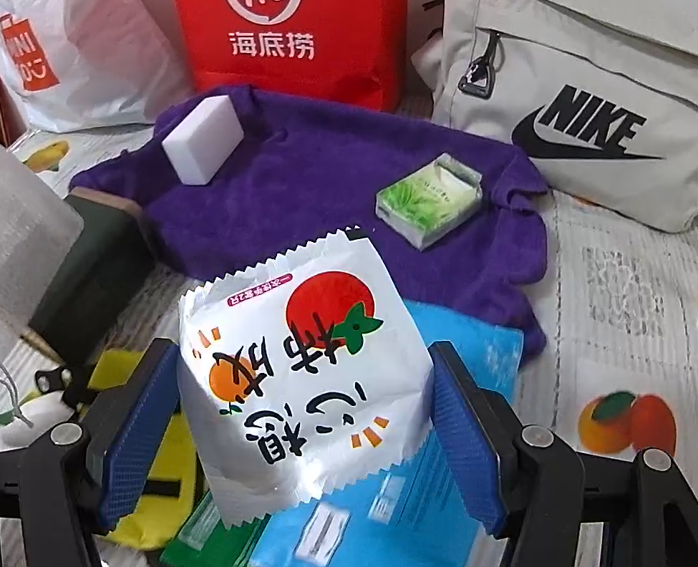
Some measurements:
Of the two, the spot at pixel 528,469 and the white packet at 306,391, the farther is the white packet at 306,391.
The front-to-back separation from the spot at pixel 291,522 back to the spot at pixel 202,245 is 12.4 centimetres.
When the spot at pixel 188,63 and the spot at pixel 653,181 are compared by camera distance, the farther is the spot at pixel 188,63.
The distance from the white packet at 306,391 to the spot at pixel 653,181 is 37.6 centimetres.
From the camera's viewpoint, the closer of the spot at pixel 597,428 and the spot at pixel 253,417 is the spot at pixel 253,417.
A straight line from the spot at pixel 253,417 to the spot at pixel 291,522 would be 9.5 centimetres long.
